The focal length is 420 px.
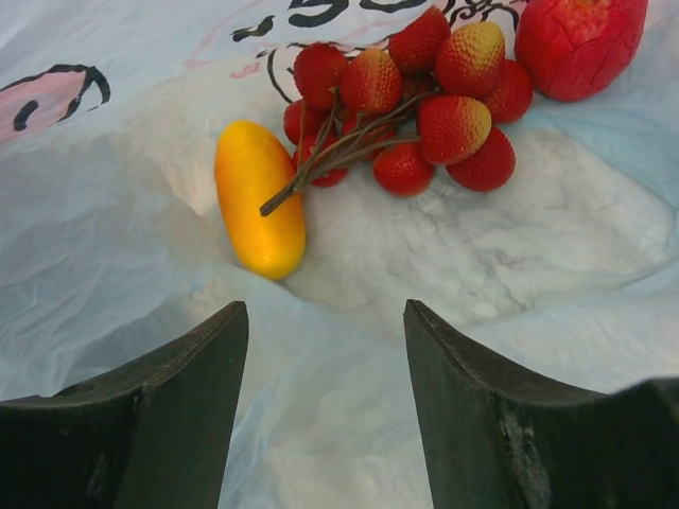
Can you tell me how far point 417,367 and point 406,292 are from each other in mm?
143

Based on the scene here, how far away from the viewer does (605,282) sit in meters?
0.229

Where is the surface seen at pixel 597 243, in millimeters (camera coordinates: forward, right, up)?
(236, 146, 8)

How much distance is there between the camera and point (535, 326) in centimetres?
23.6

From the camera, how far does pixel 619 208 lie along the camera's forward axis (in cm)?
23.7

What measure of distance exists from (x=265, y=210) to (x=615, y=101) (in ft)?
0.737

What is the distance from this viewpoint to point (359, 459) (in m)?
0.249

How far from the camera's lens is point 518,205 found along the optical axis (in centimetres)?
25.7

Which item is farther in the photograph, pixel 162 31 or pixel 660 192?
pixel 162 31

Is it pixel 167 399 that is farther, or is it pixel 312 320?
pixel 312 320

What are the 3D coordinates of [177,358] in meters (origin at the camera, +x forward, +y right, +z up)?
(0.093, -0.037, -0.023)

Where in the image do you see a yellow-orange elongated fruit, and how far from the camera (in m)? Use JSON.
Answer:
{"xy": [259, 197], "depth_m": 0.255}

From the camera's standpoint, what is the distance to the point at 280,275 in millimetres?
269

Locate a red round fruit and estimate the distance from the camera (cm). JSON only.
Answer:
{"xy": [578, 42], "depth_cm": 21.4}

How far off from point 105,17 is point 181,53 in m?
0.122

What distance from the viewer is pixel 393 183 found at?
252mm

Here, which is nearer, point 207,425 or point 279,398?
point 207,425

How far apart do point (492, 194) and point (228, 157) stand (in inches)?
6.74

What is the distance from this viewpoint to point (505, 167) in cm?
23.1

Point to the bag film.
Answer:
[106,233]
